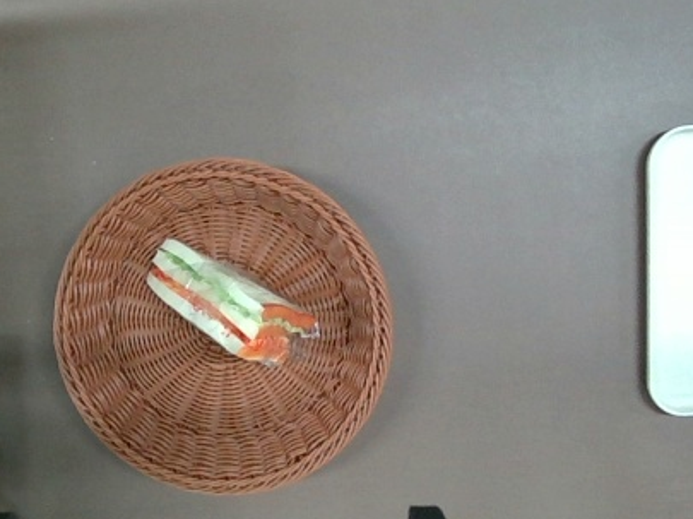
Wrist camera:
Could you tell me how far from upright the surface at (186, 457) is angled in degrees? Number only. 40
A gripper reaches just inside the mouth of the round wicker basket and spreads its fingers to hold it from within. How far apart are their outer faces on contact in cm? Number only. 27.3
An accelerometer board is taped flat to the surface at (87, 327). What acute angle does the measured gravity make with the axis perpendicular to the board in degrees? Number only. 49
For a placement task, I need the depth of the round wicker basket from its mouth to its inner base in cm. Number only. 4.0
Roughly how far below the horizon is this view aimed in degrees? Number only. 85
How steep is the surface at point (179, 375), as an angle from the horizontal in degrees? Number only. 1
